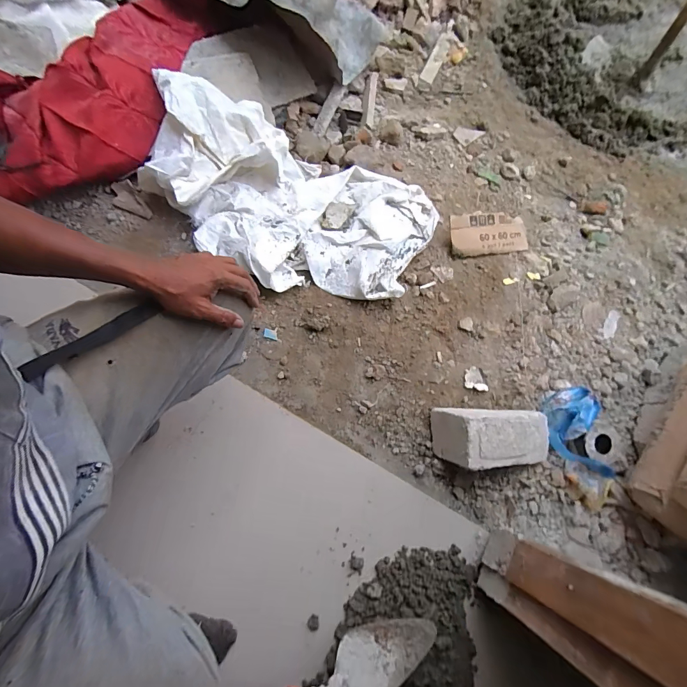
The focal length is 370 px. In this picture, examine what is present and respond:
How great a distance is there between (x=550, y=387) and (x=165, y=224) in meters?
0.94

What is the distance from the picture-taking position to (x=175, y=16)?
86.8 cm

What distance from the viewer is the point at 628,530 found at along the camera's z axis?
2.365ft

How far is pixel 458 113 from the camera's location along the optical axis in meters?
1.11

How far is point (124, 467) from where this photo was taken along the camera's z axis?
0.67m

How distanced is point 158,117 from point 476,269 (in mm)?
789

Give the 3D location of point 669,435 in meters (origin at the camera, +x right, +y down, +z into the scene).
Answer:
(0.602, 0.170, 0.679)

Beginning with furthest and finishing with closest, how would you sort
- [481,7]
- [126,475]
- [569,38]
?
[481,7] → [569,38] → [126,475]

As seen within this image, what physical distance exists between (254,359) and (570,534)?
71.6 cm

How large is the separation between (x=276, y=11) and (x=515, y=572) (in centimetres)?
121.6

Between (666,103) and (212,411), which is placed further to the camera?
(666,103)

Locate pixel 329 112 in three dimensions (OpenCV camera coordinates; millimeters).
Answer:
(-38, -633, 1009)

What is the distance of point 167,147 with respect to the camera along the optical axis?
0.79 m

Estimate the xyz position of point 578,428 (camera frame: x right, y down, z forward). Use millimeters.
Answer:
(464, 167, 726)

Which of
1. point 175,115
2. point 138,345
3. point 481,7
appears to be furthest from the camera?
point 481,7

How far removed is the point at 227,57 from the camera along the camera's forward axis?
0.89 metres

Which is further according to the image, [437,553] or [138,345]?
[437,553]

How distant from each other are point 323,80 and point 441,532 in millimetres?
1158

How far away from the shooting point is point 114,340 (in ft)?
1.49

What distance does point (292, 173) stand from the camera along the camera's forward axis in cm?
88.3

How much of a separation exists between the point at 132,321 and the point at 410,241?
62.6cm

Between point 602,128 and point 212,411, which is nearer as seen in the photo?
point 212,411

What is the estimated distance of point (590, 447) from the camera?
71.5 cm
